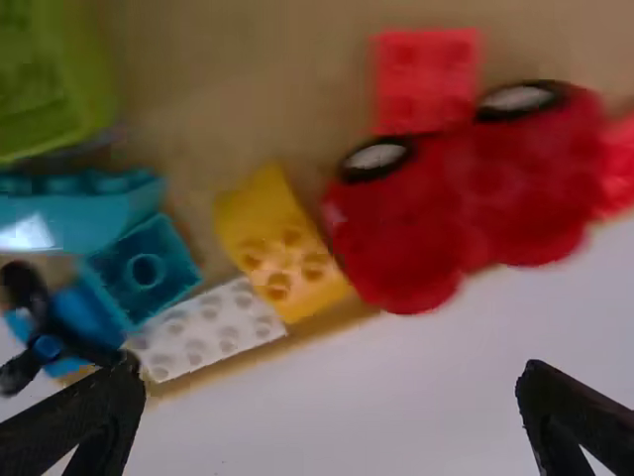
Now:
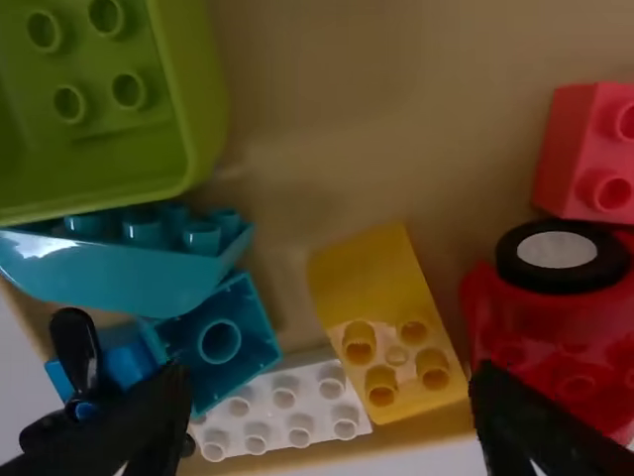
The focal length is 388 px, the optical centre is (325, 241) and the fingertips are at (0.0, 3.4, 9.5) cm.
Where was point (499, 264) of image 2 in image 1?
[342, 174]
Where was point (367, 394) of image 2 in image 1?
[270, 297]
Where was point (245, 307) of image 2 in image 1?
[162, 244]
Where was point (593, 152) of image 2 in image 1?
[389, 83]
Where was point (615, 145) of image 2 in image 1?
[402, 76]
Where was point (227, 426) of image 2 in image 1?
[169, 350]
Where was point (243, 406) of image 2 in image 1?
[178, 328]
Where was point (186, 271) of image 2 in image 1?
[100, 212]
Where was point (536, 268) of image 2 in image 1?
[363, 170]
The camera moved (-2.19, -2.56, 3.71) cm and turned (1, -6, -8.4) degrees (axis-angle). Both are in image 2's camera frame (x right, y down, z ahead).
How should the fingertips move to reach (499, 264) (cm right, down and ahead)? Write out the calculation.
In image 1: (342, 174)
Lens distortion: small
Corrected for the turn = (342, 174) rotated by (-1, 6, 8.4) degrees = (392, 186)
Shift in x = 392 - 499 = -107 px
Pixels from centre = 392 - 325 = 67 px
Depth = (focal length * move right - pixels from centre * move ahead) / shift = (388 * (-2.19) - 67 * 3.71) / (-107) = (-849.72 - 248.57) / (-107) = -1098.29 / (-107) = 10.3 cm
Right of the camera = (x - centre x) * depth / focal length = (499 - 325) * 10.3 / 388 = 4.6 cm
Down from the camera = (y - centre y) * depth / focal length = (264 - 241) * 10.3 / 388 = 0.6 cm
Offset = (right, down, depth) - fingertips = (4.6, 0.6, 10.3) - (0.0, 3.4, 9.5) = (4.6, -2.8, 0.8) cm
Would the fingertips close on that exact spot? no
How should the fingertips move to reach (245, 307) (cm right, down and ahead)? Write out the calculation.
In image 1: (162, 244)
Lens distortion: small
Corrected for the turn = (162, 244) rotated by (-1, 6, 8.4) degrees = (209, 230)
Shift in y = 230 - 307 = -77 px
Pixels from centre = 230 - 241 = -11 px
Depth = (focal length * move down - pixels from centre * move ahead) / shift = (388 * (-2.56) - (-11) * 3.71) / (-77) = (-993.28 - (-40.81)) / (-77) = -952.47 / (-77) = 12.4 cm
Right of the camera = (x - centre x) * depth / focal length = (245 - 325) * 12.4 / 388 = -2.6 cm
Down from the camera = (y - centre y) * depth / focal length = (307 - 241) * 12.4 / 388 = 2.1 cm
Offset = (right, down, depth) - fingertips = (-2.6, 2.1, 12.4) - (0.0, 3.4, 9.5) = (-2.6, -1.3, 2.9) cm
Would the fingertips close on that exact spot? no
